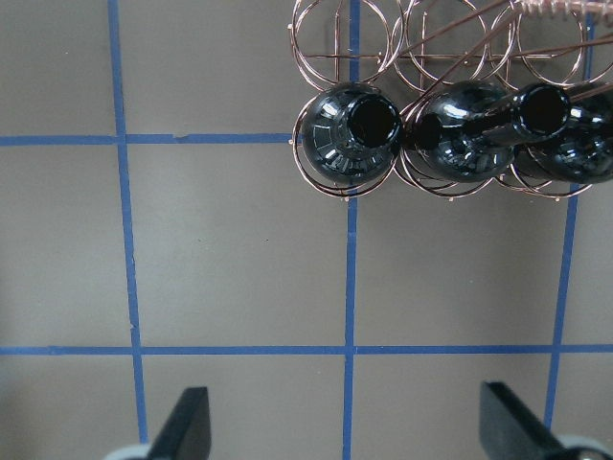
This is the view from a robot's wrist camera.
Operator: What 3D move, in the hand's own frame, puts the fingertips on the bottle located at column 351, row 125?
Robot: 0.4 inches right, 4.1 inches up and 2.6 inches forward
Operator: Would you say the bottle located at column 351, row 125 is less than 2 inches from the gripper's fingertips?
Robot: No
